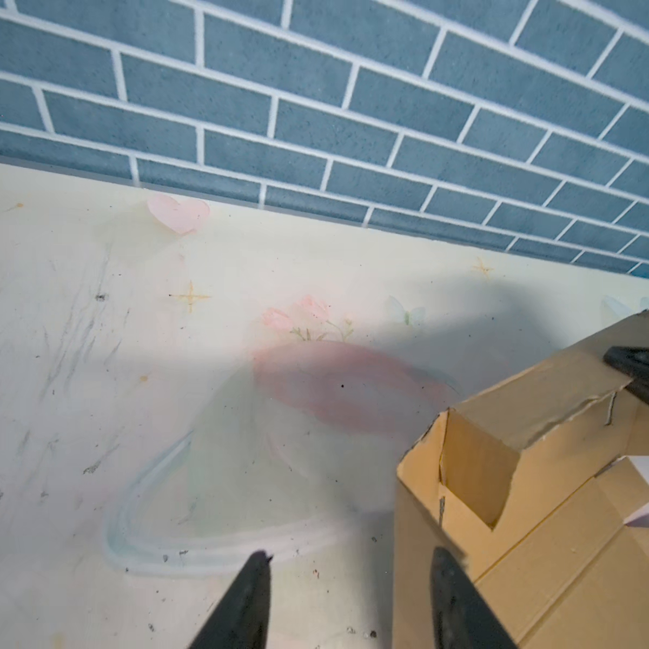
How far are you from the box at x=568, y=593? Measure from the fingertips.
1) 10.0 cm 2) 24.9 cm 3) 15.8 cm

2

